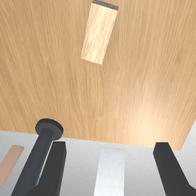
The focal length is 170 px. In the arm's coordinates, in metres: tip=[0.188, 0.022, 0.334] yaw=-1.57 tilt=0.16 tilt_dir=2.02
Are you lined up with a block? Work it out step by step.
Block: pixel (98, 30)
Where the gripper would land: (123, 24)
Offset right in the picture ≈ -0.044 m
Offset up in the picture ≈ -0.005 m
Picture right, in the arm's axes = (cos(yaw), sin(yaw)) = (cos(-1.57), sin(-1.57)) = (0.001, -1.000)
Picture up, in the arm's axes = (-sin(yaw), cos(yaw)) = (1.000, 0.001)
Move = offset right * picture right + offset up * picture up = -0.044 * (0.001, -1.000) + (-0.005) * (1.000, 0.001) = (-0.005, 0.044) m
Goal = tip + move = (0.188, 0.022) + (-0.005, 0.044) = (0.183, 0.066) m
Distance to move = sqrt((-0.005)^2 + 0.044^2) = 0.044 m
Lined up (within 0.02 m)? 0.044 >= 0.02, so no
